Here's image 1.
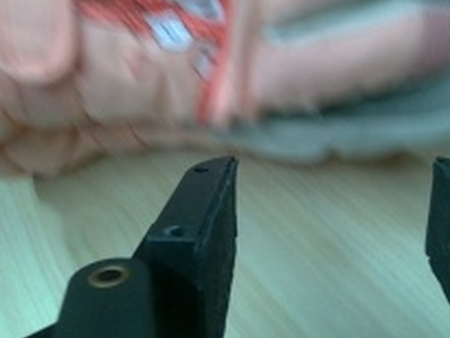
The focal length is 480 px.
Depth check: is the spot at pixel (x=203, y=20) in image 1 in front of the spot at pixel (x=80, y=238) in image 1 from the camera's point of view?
Yes
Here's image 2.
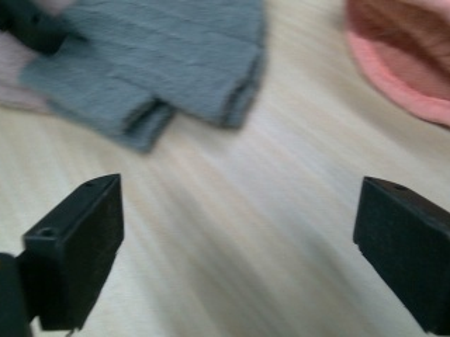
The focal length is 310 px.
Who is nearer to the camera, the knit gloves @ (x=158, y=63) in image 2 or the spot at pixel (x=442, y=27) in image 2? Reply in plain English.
Comparing the knit gloves @ (x=158, y=63) in image 2 and the spot at pixel (x=442, y=27) in image 2, the smaller distance from the camera belongs to the spot at pixel (x=442, y=27) in image 2.
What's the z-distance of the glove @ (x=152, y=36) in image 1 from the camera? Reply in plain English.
The camera is separated from the glove @ (x=152, y=36) in image 1 by 15.3 centimeters.
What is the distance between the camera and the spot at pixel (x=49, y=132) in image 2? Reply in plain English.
The camera is separated from the spot at pixel (x=49, y=132) in image 2 by 16.3 centimeters.
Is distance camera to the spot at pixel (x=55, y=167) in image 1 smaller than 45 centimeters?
Yes
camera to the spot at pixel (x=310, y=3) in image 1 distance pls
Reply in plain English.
From the lens, the spot at pixel (x=310, y=3) in image 1 is about 14.0 centimeters away.
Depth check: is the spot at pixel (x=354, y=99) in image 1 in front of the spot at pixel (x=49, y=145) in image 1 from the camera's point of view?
Yes
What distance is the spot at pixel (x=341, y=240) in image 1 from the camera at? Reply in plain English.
The depth of the spot at pixel (x=341, y=240) in image 1 is 16.5 centimeters.
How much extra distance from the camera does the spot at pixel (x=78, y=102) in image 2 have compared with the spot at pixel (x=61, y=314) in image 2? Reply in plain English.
The depth of the spot at pixel (x=78, y=102) in image 2 exceeds that of the spot at pixel (x=61, y=314) in image 2 by 8.4 centimeters.
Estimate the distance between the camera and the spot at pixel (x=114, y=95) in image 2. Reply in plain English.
The range from the camera to the spot at pixel (x=114, y=95) in image 2 is 14.5 centimeters.
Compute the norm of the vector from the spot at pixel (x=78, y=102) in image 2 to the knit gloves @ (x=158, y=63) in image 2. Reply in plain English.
Going straight from the spot at pixel (x=78, y=102) in image 2 to the knit gloves @ (x=158, y=63) in image 2 covers 4.3 centimeters.
